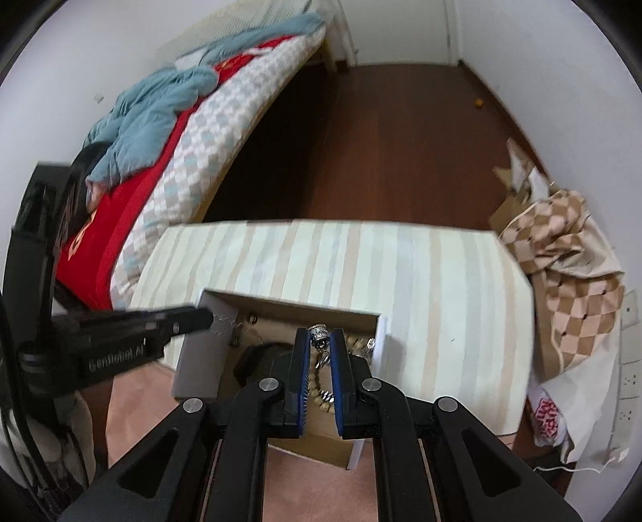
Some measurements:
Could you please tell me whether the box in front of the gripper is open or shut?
It is open.
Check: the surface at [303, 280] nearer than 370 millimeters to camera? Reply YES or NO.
YES
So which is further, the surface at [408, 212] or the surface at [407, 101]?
the surface at [407, 101]
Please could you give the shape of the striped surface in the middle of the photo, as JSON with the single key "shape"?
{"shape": "rounded rectangle"}
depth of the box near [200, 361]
227 millimeters
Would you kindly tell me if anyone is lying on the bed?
No, nobody is lying on the bed.
